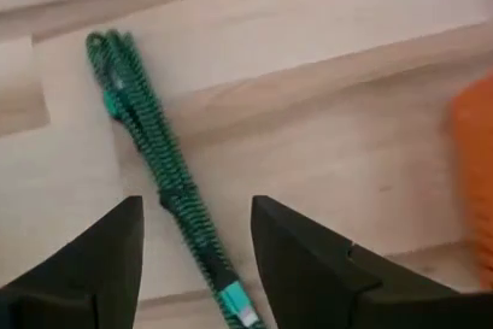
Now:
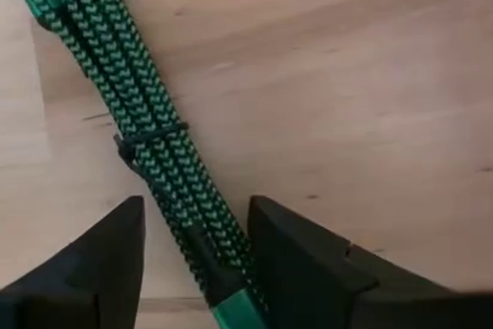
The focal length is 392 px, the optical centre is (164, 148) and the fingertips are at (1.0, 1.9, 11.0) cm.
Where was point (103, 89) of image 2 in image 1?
[150, 157]
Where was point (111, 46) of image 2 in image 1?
[154, 127]
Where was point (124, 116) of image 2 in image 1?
[163, 173]
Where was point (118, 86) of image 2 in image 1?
[160, 154]
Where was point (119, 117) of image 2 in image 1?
[160, 174]
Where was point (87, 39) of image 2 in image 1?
[141, 122]
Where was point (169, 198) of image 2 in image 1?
[192, 228]
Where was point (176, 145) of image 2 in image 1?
[194, 197]
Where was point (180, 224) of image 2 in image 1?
[198, 245]
